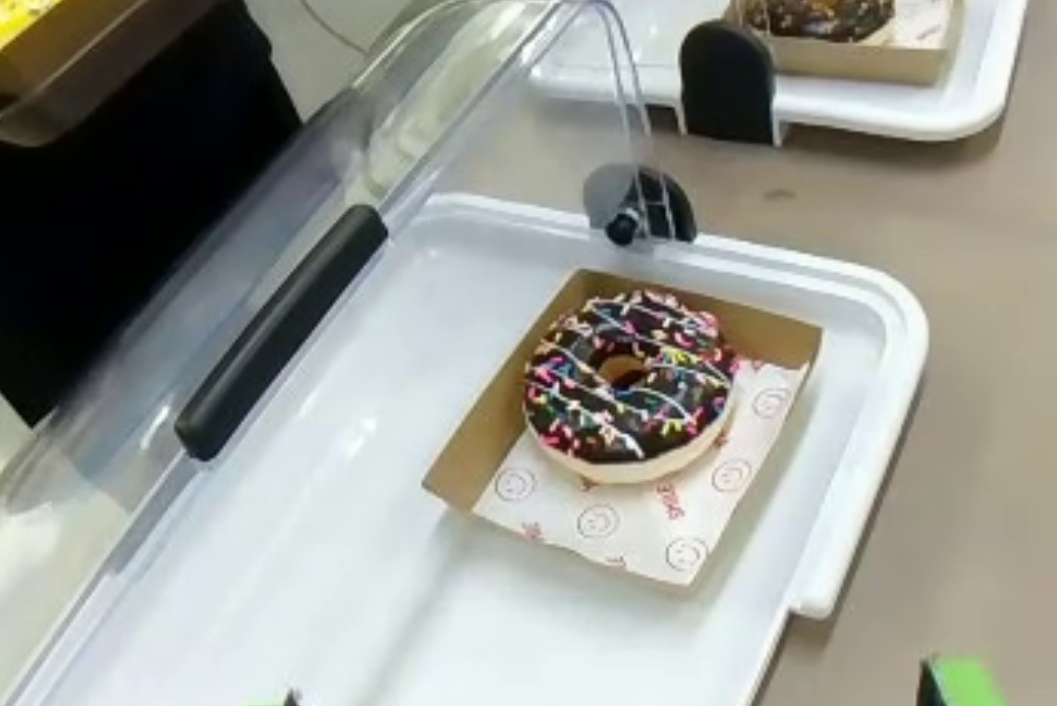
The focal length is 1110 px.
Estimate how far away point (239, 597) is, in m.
0.479
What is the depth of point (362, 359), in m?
0.558
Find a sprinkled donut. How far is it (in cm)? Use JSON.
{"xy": [627, 383], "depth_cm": 47.6}
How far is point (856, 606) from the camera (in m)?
0.429
